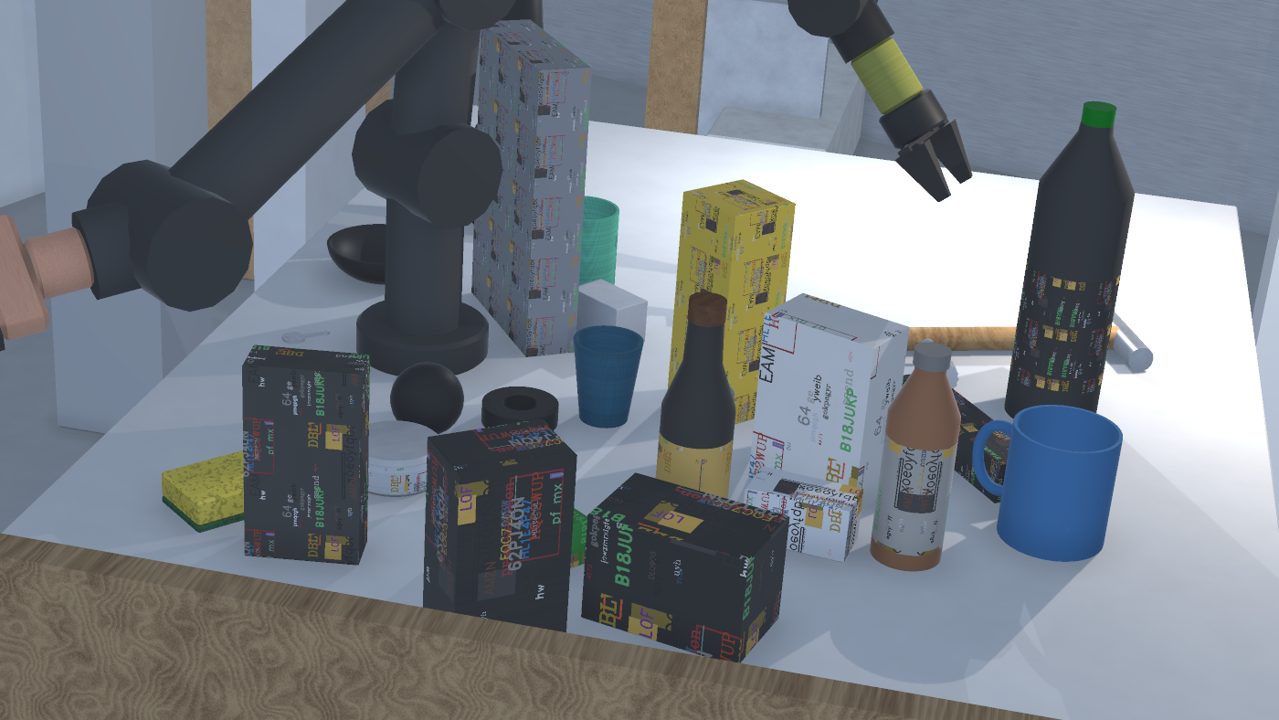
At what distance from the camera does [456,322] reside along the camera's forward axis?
2.023m

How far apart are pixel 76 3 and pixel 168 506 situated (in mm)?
1690

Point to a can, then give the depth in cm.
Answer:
[397,458], 176.9 cm

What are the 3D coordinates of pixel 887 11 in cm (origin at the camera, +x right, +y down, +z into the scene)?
(61.1, -85.8, 511.5)

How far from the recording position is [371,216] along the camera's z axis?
238.5 cm

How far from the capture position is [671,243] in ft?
7.775

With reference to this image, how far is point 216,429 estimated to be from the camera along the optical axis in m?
1.871

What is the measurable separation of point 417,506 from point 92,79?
1.727 m

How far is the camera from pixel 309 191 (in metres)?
3.815

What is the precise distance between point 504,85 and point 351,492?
21.55 inches

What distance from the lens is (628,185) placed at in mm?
2540

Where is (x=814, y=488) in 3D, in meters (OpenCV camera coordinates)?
(0.147, 0.108, 1.741)

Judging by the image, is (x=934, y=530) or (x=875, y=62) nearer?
(x=934, y=530)

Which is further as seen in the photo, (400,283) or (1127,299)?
(1127,299)

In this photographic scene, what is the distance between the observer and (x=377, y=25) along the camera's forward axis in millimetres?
1820

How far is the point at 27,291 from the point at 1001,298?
3.548 ft

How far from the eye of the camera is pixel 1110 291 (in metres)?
1.936

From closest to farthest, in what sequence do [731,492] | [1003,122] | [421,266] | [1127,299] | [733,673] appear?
[733,673] → [731,492] → [421,266] → [1127,299] → [1003,122]
